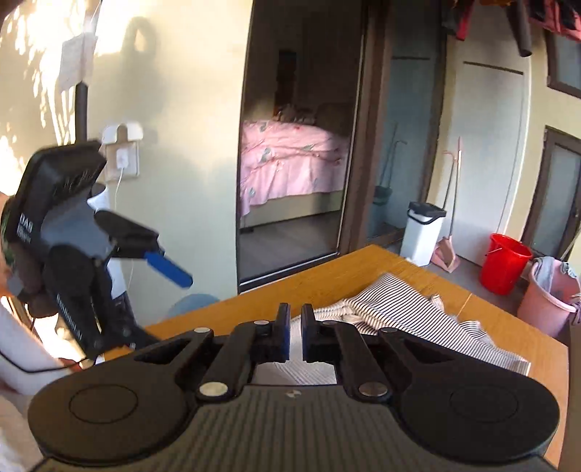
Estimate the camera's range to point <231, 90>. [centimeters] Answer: About 66.5 cm
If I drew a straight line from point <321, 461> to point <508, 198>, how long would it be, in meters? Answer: About 2.079 m
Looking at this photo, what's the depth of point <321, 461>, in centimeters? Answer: About 4.0 cm
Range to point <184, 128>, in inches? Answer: About 25.0 in
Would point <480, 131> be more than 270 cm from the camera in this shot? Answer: No
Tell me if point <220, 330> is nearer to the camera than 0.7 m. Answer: Yes
